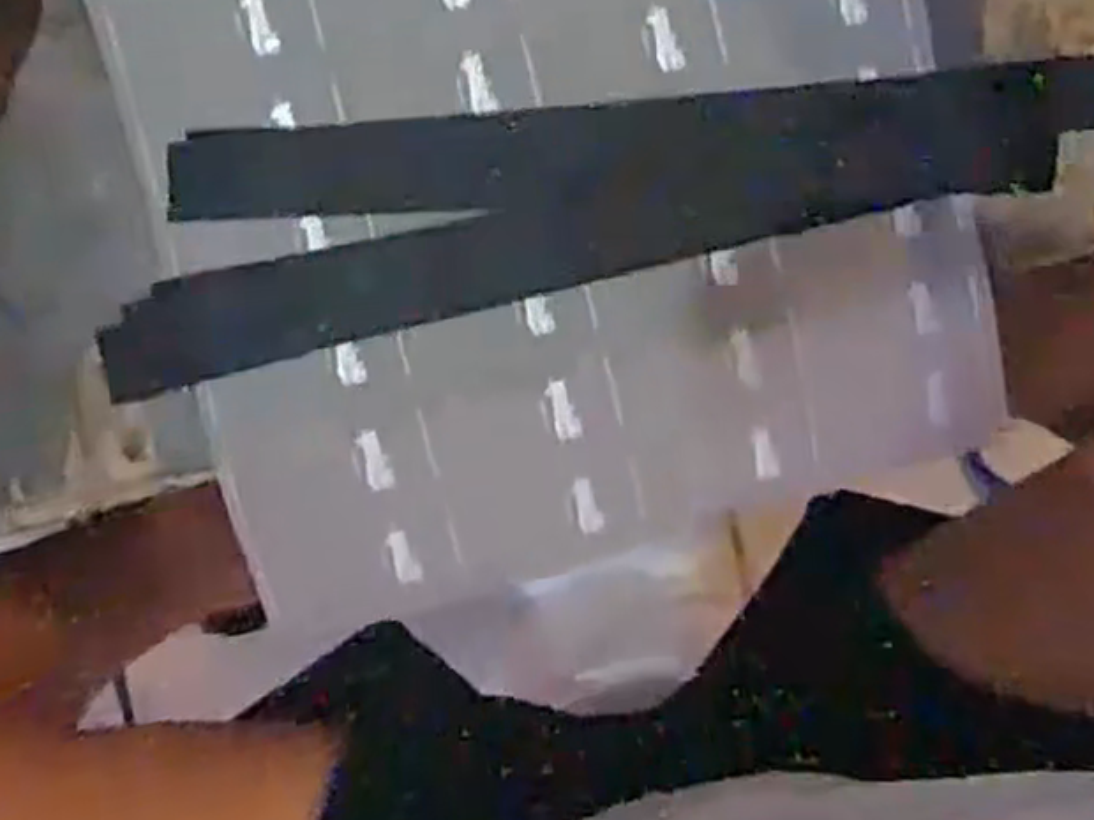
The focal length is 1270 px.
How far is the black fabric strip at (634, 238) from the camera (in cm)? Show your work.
Endpoints: (96, 353), (1040, 135)
Physical span ≈ 31.4 cm
Span in pixels = √((1040 − 96)² + (353 − 135)²) = 969 px
Depth = focal length × physical span / span in pixels = 1270 × 31.4 / 969 = 41.2 cm
